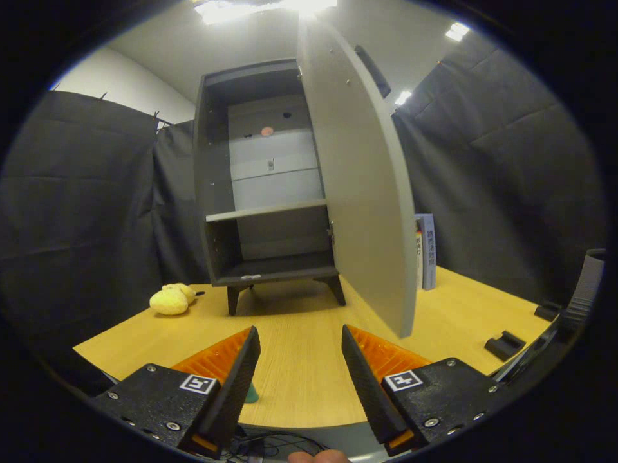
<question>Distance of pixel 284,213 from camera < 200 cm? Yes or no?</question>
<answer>Yes.</answer>
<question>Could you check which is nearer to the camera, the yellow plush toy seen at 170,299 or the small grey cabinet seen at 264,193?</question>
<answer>Should be the yellow plush toy.</answer>
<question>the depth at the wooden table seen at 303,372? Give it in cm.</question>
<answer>Close to 27.3 cm.</answer>
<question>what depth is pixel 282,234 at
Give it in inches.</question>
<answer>Estimated at 31.0 in.</answer>
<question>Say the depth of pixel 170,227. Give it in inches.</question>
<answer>Roughly 39.6 in.</answer>
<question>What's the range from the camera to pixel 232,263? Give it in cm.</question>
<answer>Maybe 66.2 cm.</answer>
